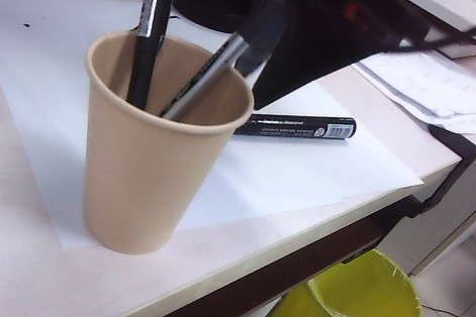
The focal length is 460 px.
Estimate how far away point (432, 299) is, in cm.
134.6
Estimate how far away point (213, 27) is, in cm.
48.8
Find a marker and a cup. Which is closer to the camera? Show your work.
Marker: at (261, 124), depth ≈ 35.3 cm
Cup: at (149, 162), depth ≈ 19.8 cm
Depths: 19.8 < 35.3
Closer to the camera: cup
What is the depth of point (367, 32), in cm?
23.1
